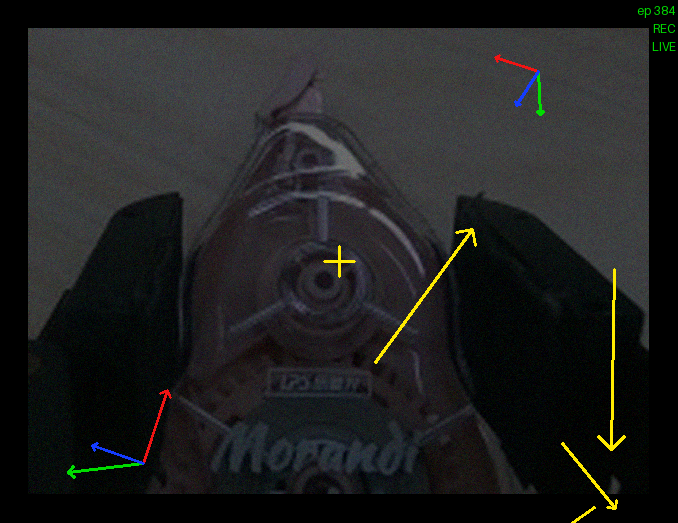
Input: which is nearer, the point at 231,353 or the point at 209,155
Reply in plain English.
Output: Looks like the point at 231,353.
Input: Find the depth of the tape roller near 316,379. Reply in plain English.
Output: About 3.2 in.
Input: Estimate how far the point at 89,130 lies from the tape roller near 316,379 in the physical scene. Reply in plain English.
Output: roughly 2.8 in
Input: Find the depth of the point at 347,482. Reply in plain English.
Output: Around 3.1 in.
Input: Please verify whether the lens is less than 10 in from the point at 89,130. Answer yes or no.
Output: yes
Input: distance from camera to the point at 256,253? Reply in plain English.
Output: Depth: 3.4 in.
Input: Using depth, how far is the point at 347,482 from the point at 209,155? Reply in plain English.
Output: Best guess: 2.7 in.
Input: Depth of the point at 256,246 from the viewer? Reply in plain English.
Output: 3.4 in.
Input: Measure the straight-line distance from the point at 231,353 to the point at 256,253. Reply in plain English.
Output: Around 0.5 in.
